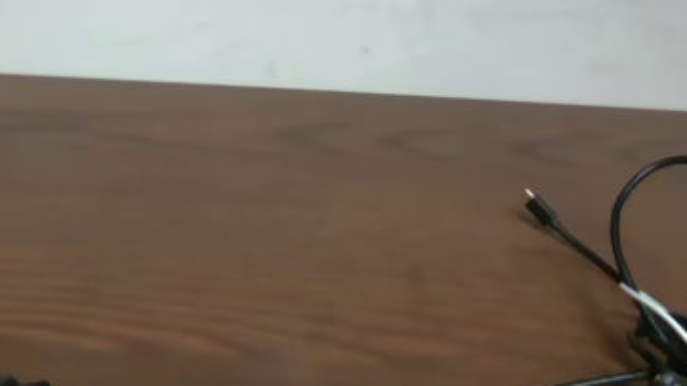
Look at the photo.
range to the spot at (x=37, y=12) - 58 cm
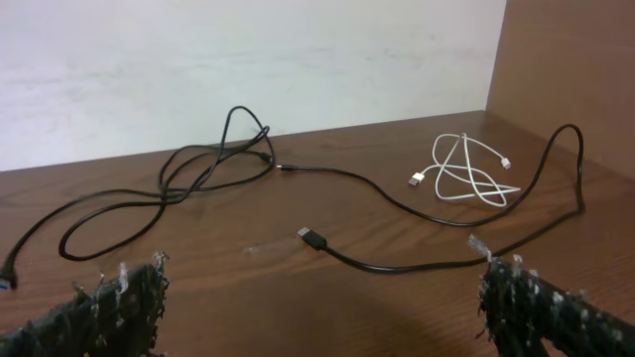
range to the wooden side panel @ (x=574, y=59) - 51 cm
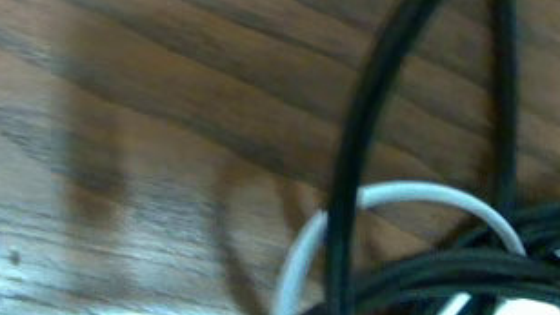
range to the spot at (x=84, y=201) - 12 cm
